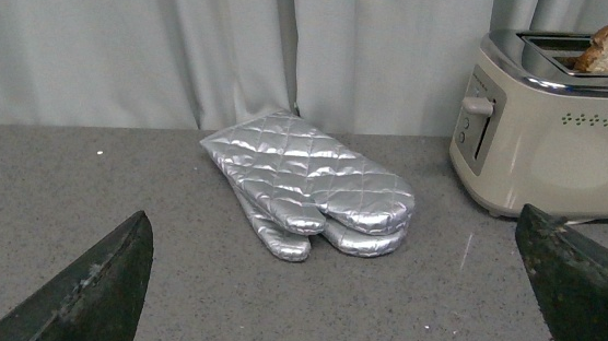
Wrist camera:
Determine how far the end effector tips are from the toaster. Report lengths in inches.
16.8 inches.
